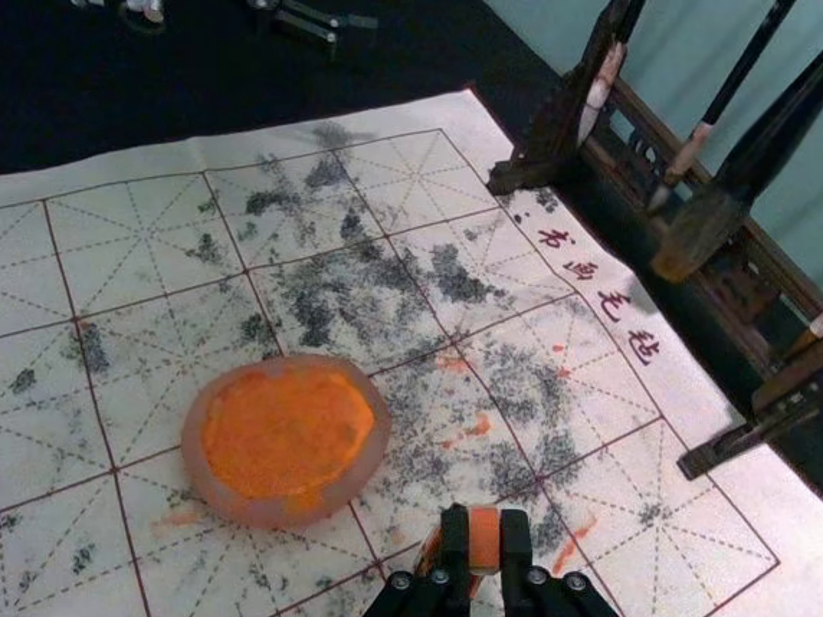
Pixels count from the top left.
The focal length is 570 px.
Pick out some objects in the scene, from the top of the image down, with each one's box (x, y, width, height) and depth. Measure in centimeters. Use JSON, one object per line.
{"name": "calligraphy brush", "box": [577, 0, 69, 145], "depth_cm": 36.7}
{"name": "orange paint dish", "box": [181, 355, 209, 173], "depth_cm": 28.6}

